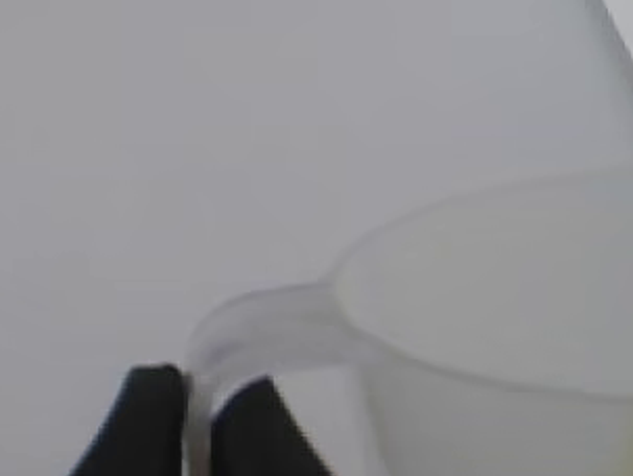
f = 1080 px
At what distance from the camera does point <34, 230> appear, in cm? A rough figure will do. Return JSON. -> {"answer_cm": 52}
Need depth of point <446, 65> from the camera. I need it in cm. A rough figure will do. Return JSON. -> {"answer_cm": 59}
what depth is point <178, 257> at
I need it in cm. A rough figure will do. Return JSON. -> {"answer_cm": 52}
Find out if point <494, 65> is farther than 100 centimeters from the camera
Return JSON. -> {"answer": false}
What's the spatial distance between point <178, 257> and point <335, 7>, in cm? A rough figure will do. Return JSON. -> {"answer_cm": 17}
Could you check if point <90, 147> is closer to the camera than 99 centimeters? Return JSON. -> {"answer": true}
